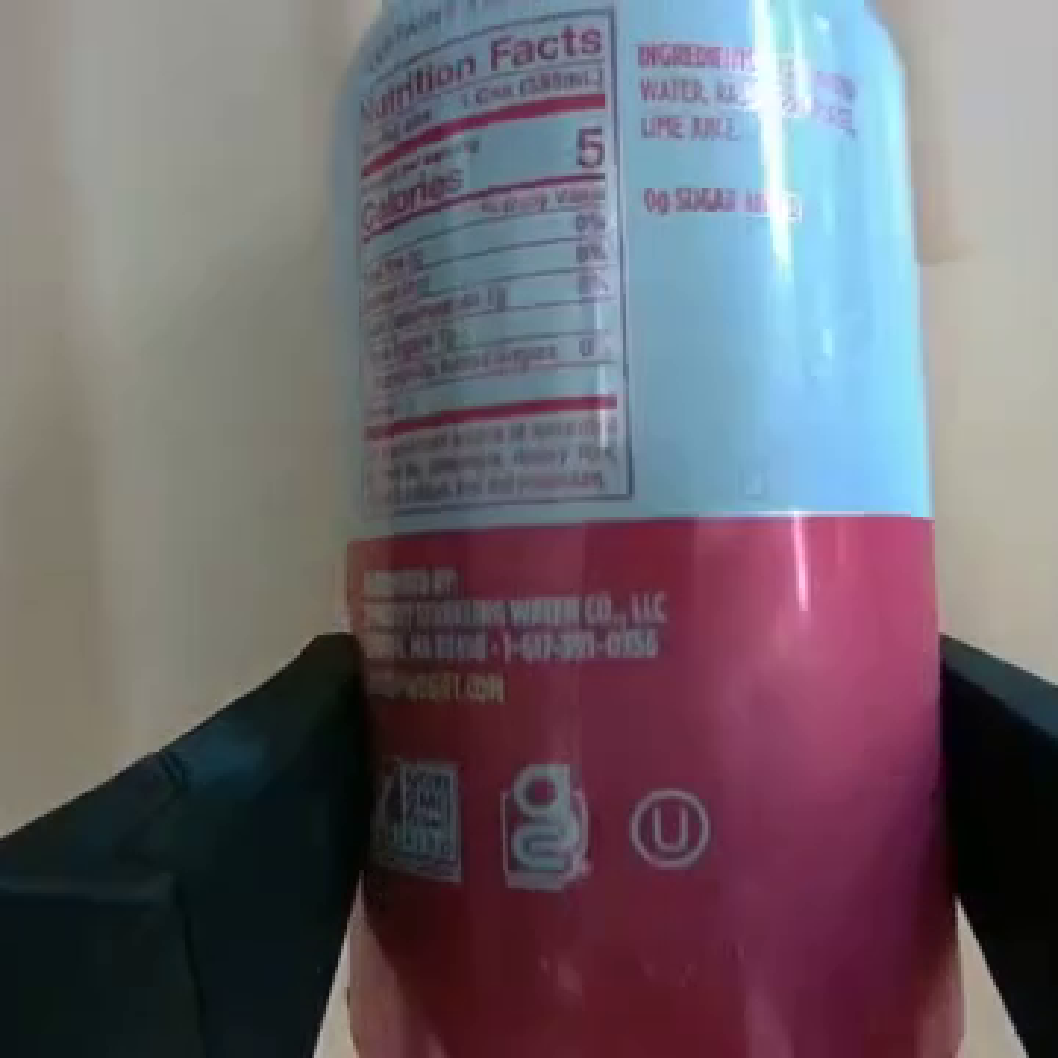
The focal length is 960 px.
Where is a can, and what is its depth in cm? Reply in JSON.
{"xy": [645, 545], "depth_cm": 7.8}
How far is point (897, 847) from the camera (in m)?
0.08
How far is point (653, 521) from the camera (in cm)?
7.8
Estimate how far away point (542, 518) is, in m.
0.08
